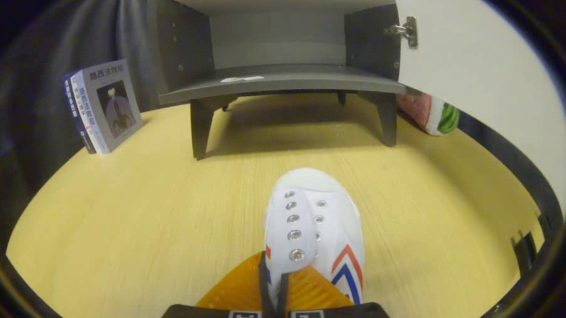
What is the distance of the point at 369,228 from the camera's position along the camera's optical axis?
196 mm

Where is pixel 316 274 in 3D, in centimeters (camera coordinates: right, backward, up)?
(2.1, -10.9, -8.2)

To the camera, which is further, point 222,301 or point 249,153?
point 249,153

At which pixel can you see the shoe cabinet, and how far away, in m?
[281, 78], 0.249 m

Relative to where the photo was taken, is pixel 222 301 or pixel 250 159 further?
pixel 250 159

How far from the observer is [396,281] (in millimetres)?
137

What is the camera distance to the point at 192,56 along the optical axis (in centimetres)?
29.9

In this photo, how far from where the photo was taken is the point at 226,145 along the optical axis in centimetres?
35.6

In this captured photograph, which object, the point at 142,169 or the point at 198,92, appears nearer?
the point at 198,92

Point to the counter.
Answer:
(132, 225)

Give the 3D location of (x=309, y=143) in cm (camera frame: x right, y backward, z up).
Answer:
(4.6, -35.4, 3.2)

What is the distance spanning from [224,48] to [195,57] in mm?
154

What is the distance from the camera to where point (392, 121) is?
1.041ft

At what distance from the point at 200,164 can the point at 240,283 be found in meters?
0.248

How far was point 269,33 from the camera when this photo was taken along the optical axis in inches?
16.50

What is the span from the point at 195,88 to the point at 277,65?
0.798 ft

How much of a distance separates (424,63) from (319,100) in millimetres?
388

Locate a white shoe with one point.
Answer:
[314,229]

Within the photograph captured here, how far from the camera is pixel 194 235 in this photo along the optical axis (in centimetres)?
19.2

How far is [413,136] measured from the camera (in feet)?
1.276
